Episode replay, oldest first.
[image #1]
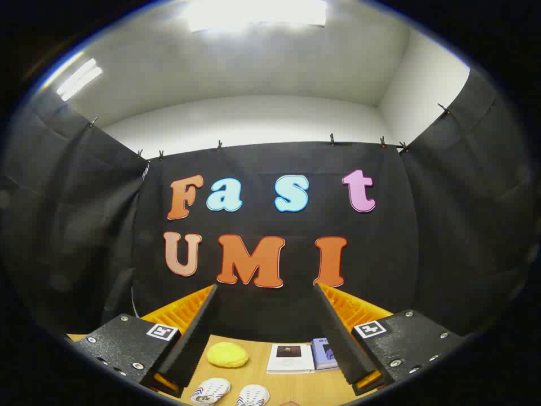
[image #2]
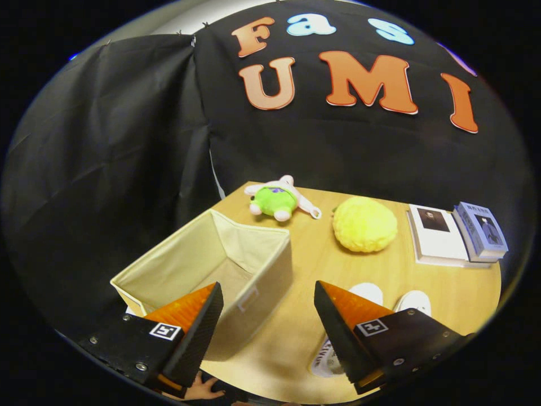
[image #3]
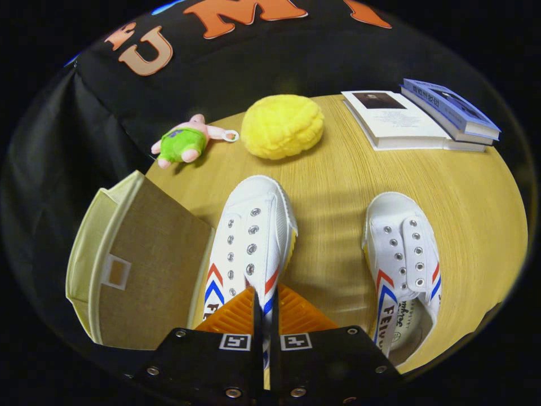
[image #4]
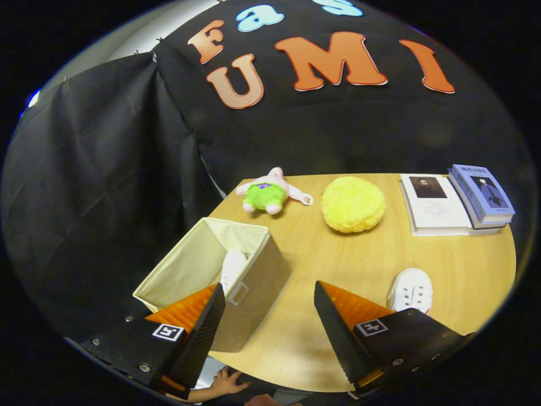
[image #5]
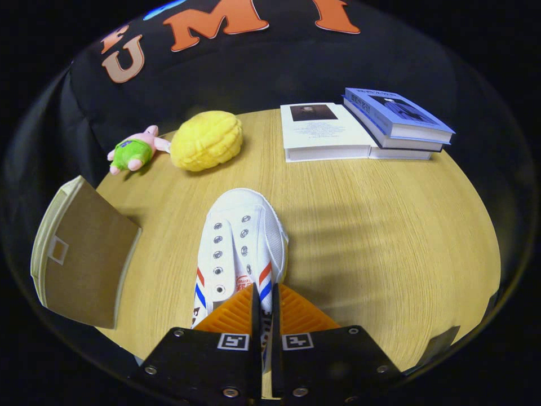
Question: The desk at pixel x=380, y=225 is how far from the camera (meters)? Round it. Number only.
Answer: 0.2

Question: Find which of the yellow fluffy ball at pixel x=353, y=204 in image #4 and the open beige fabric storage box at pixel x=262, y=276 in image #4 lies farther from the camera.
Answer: yellow fluffy ball

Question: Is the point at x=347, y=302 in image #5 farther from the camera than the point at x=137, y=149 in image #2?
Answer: No

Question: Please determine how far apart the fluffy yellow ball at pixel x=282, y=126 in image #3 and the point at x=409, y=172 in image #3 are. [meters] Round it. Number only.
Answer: 0.2

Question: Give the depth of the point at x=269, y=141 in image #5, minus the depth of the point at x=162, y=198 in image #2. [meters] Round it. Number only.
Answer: -0.5

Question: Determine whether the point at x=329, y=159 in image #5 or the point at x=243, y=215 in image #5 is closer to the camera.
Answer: point at x=243, y=215 in image #5

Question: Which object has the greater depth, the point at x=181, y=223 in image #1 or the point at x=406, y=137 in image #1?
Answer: point at x=406, y=137 in image #1

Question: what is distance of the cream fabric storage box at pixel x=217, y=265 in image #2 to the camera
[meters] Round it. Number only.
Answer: 0.4

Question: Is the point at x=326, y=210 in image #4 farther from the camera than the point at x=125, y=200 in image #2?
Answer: No

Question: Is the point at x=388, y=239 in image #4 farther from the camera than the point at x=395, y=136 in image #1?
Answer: No

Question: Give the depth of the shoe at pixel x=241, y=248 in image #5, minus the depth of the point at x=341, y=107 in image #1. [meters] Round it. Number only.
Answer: -1.8

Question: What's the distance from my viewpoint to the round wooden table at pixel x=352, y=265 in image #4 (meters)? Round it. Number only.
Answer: 0.4

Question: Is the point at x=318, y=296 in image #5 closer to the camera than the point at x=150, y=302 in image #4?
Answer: Yes

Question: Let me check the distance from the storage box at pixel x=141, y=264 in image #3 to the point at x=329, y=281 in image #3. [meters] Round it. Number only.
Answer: 0.2

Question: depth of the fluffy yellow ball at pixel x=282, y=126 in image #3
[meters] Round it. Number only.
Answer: 0.3

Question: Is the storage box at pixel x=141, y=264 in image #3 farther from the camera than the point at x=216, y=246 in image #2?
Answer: No

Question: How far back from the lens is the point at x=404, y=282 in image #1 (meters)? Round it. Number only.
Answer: 0.7

